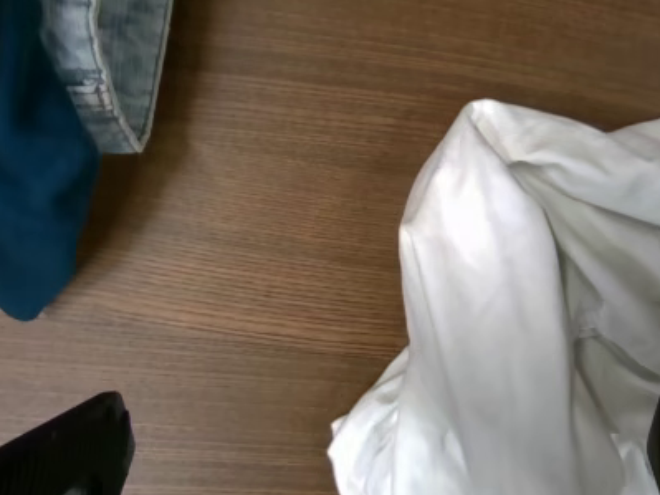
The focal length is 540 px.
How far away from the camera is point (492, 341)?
0.815ft

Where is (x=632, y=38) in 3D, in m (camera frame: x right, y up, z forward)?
(0.172, 0.119, 0.283)

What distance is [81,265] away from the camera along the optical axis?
0.971 ft

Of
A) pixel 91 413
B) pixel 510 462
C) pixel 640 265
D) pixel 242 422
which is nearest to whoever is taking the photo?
pixel 91 413

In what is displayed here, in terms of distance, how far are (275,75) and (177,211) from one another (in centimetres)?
8.8

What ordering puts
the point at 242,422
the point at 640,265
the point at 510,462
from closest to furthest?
the point at 510,462 < the point at 640,265 < the point at 242,422

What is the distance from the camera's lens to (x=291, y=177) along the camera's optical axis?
0.956 ft

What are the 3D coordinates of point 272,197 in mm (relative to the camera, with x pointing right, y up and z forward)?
(-30, 27, 293)

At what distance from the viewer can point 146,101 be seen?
27.1 centimetres

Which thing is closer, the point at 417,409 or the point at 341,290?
the point at 417,409

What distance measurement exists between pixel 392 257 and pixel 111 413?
0.215 meters

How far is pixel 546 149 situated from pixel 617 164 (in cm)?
3.8

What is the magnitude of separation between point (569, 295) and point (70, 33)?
0.253 metres

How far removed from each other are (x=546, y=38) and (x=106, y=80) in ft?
0.731

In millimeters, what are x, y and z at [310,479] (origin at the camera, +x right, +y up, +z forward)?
(-10, -132, 313)

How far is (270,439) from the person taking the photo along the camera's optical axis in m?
0.309

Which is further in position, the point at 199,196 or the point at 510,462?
the point at 199,196

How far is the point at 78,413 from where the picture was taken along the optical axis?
88 millimetres

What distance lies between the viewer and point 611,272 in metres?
0.269

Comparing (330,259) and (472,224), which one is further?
(330,259)

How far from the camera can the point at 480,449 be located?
0.828 feet

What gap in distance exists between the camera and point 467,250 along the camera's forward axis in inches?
9.93

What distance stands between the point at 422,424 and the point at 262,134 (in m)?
0.172
